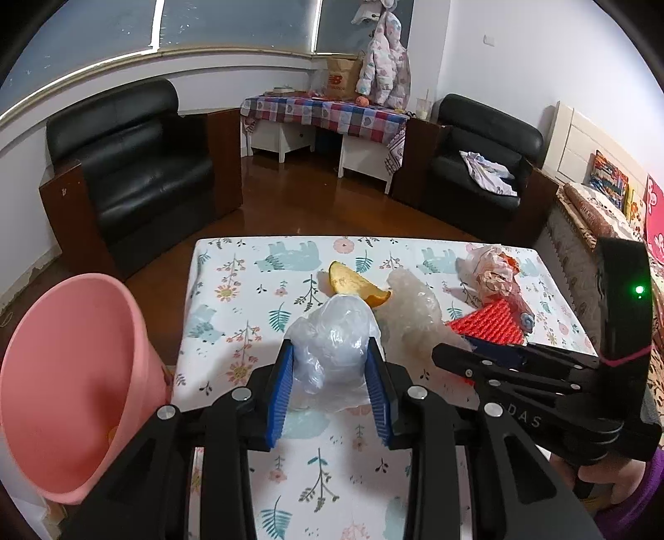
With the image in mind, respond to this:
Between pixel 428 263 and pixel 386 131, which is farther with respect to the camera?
pixel 386 131

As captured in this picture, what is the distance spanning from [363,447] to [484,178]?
1.412 m

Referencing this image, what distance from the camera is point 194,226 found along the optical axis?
1.045 m

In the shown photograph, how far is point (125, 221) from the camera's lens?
690mm

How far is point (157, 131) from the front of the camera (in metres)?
0.947

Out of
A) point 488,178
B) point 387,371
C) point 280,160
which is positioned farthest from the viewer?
point 280,160

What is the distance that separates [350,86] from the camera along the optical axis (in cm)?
144.7

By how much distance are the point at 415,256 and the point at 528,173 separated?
1313mm

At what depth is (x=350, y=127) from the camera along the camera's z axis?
1.390 meters

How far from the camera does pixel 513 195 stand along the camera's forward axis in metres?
1.049

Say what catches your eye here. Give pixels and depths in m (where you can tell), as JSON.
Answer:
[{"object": "white plastic bag", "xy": [332, 353], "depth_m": 0.114}, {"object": "pink bin", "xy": [71, 374]}, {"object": "orange peel", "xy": [353, 285], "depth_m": 0.246}]

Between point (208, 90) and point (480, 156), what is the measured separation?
1.856 meters

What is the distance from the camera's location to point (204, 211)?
1.053 m

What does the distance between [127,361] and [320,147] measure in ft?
7.412

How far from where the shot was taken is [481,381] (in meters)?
0.119

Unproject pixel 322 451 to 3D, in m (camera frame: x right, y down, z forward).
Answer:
(-0.006, 0.115, 0.147)

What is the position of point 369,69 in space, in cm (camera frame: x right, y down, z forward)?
(25.7, -141.9, 125.9)

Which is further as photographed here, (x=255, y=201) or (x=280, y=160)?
(x=280, y=160)
